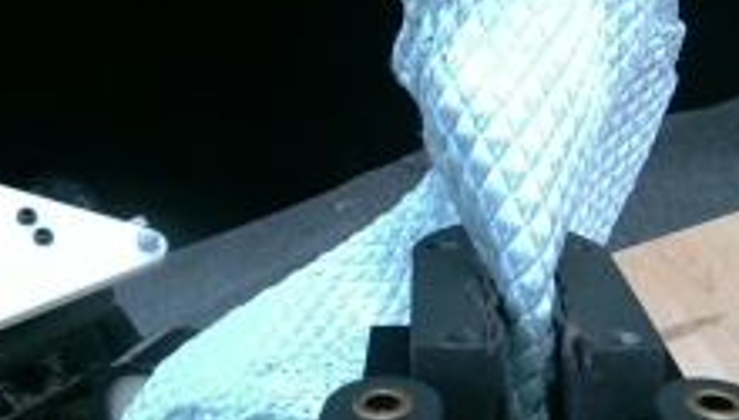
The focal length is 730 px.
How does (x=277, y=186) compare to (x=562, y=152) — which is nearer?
(x=562, y=152)

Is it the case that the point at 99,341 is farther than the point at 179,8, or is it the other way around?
the point at 179,8

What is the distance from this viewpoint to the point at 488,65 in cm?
9.3

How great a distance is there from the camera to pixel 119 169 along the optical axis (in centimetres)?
121.9

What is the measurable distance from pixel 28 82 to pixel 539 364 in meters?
1.143

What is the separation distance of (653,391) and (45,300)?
0.153 meters

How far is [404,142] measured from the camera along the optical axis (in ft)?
4.162

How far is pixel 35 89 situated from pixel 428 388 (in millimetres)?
1155

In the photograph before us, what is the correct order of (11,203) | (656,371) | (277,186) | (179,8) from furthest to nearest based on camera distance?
(277,186) → (179,8) → (11,203) → (656,371)

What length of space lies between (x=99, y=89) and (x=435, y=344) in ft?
3.719

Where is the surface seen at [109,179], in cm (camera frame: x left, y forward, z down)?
(41.3, 122.5, -4.7)

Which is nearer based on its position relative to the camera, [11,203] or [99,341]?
[11,203]

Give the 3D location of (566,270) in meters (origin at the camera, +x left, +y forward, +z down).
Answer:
(-0.025, 0.090, 0.008)

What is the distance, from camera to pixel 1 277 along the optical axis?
182 millimetres

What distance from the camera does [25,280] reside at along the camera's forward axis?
18.3cm

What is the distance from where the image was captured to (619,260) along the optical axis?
480 mm

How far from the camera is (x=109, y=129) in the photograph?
3.831 ft

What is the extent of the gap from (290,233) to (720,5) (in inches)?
32.17

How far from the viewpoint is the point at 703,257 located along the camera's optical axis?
46.3cm

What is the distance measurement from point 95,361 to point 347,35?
950 mm

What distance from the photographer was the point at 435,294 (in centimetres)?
8.6

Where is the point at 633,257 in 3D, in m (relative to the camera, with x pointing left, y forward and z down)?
(-0.180, 0.479, 0.032)

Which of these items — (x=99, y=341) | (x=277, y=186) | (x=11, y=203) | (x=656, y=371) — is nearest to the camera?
(x=656, y=371)
